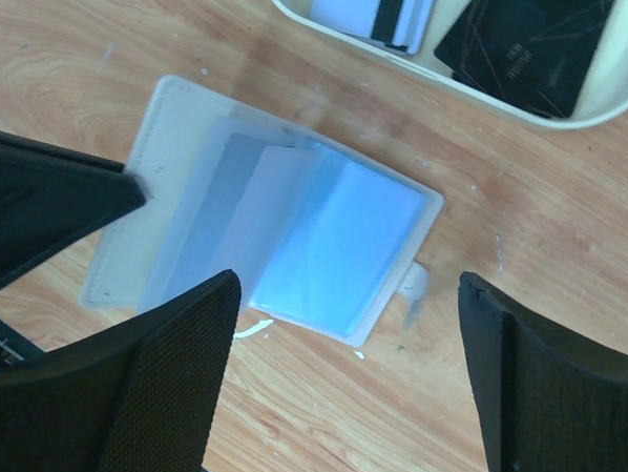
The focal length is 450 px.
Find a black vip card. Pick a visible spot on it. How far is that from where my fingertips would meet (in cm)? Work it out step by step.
Where the fingertips would meet: pixel (348, 284), depth ≈ 14.9 cm
Black vip card: pixel (517, 47), depth ≈ 22.1 cm
Forward = object depth - fingertip depth = 22.1 - 14.9 = 7.2 cm
Right of the fingertips ≈ 8.0 cm
Down from the fingertips ≈ -10.6 cm
Straight-line distance = sqrt(forward^2 + right^2 + down^2) = sqrt(7.2^2 + 8.0^2 + (-10.6)^2) = 15.1 cm
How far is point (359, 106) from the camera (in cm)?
25.4
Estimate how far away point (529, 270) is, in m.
0.245
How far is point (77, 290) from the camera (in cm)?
31.4
